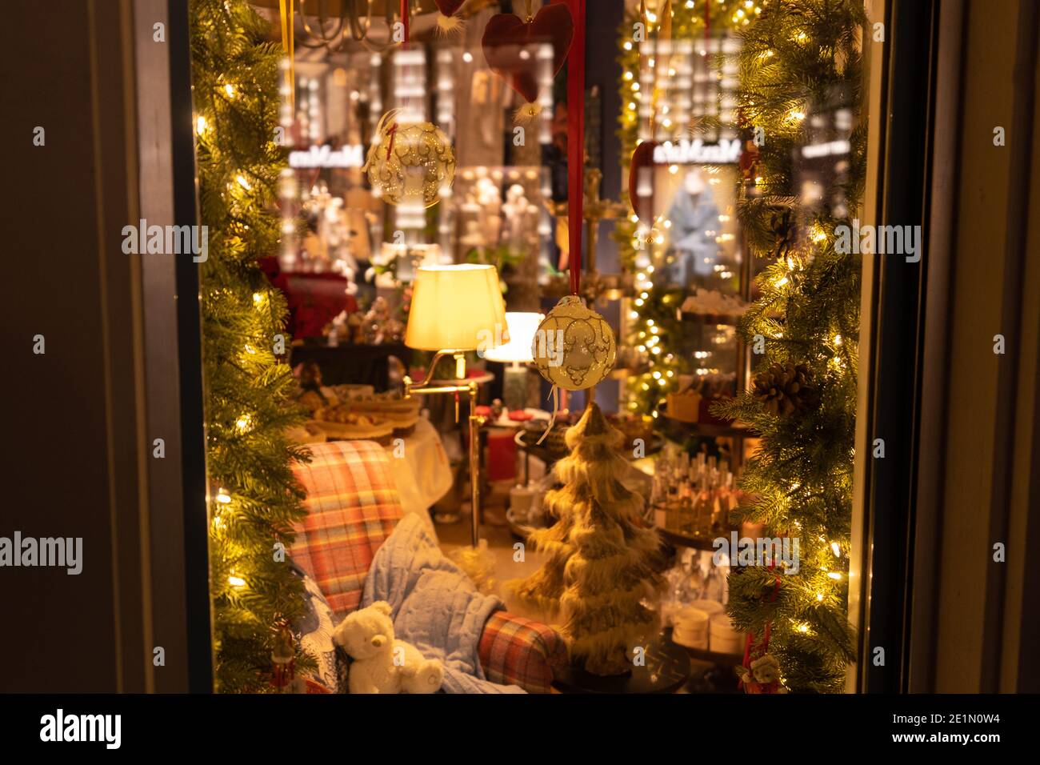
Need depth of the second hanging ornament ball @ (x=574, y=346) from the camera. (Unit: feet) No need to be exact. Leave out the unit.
5
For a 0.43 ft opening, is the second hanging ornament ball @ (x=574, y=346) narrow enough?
Yes
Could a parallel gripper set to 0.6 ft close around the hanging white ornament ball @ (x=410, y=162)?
Yes
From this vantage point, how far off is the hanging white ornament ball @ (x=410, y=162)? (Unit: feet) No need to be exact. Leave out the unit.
5
